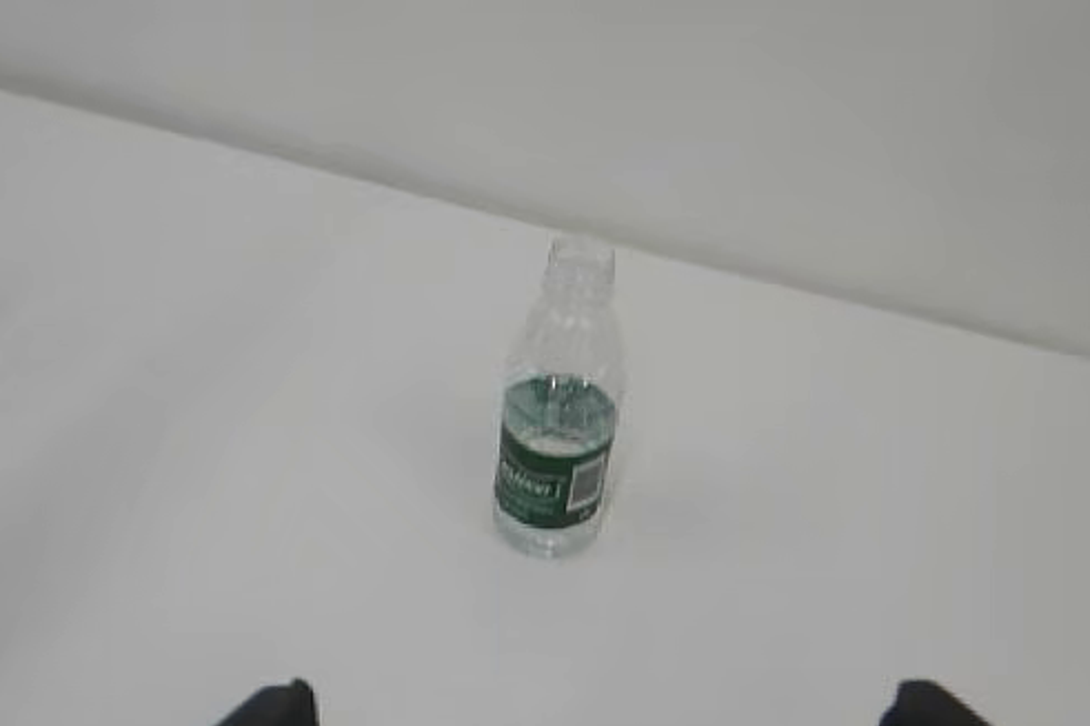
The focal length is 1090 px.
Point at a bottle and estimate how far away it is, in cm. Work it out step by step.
Pixel: (564, 376)
Opposite edges: (537, 553), (587, 237)
Size in the image = sqrt((587 - 537)**2 + (553 - 237)**2) = 320 px
Actual size ~ 14.3 cm
Depth = focal length * actual size / size in the image = 1090 * 14.3 / 320 = 48.7 cm
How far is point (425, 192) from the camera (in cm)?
72.8
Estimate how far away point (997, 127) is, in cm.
60.1
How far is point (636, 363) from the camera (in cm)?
60.5
